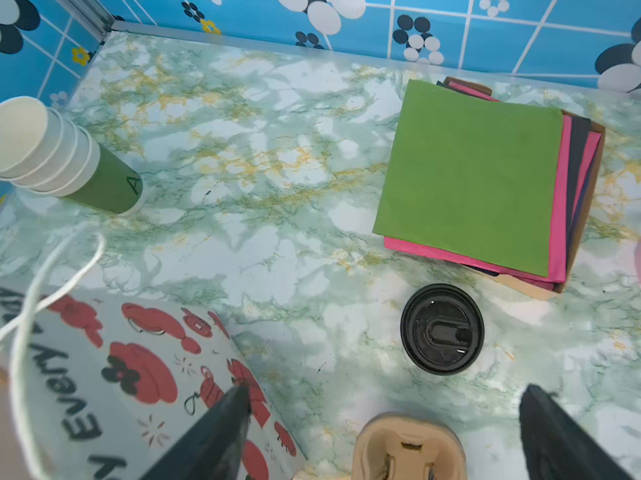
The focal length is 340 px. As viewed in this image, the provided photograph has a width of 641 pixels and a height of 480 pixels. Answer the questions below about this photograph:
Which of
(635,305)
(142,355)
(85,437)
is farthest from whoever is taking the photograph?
(635,305)

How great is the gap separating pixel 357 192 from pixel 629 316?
356mm

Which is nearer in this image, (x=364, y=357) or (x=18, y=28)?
(x=364, y=357)

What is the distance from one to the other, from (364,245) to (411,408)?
0.188 metres

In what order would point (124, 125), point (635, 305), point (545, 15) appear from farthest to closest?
point (124, 125), point (545, 15), point (635, 305)

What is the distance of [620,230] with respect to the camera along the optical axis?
35.4 centimetres

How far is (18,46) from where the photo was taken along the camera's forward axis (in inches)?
25.33

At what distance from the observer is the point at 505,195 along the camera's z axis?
352mm

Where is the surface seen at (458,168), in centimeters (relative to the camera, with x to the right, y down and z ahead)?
(16.5, -8.0, 36.9)

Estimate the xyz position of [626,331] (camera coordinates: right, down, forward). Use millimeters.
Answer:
(344, 99, 330)

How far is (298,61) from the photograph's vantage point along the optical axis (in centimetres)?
55.3

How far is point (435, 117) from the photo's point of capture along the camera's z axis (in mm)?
388

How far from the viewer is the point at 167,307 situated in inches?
15.13

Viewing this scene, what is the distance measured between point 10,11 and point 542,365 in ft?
3.042

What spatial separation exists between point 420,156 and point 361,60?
24.0 cm

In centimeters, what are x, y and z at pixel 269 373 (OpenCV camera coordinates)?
(-5.6, 15.0, 43.5)

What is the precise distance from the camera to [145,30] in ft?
2.264

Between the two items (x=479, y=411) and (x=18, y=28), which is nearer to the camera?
(x=479, y=411)

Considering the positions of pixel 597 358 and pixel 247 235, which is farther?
pixel 247 235

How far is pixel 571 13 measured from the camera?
0.353 metres

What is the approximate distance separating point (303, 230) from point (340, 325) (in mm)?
130

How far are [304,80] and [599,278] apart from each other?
1.624ft

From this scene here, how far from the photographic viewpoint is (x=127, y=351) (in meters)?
0.274
